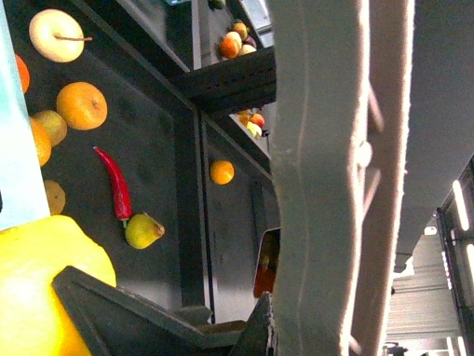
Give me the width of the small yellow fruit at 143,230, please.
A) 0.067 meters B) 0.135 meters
A)
